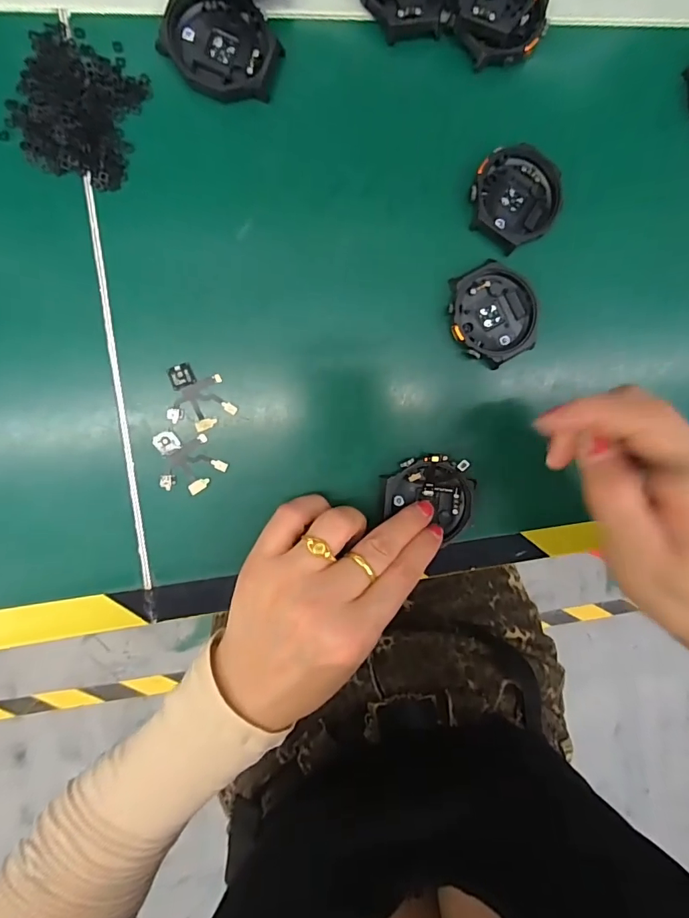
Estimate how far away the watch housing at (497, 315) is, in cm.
25.3
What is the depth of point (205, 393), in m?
0.23
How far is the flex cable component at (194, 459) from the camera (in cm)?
23.7
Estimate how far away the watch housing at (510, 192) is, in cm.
25.4
